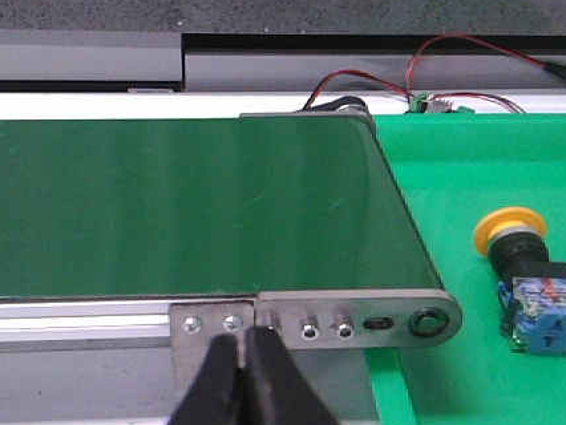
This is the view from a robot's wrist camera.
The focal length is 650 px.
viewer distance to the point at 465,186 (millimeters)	449
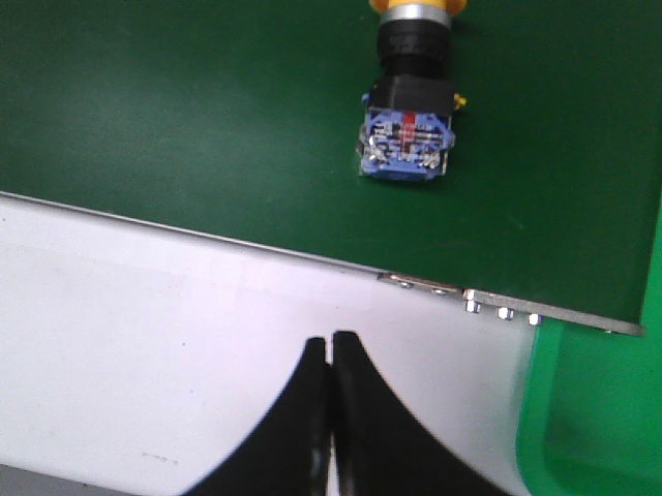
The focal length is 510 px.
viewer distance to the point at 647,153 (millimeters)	229
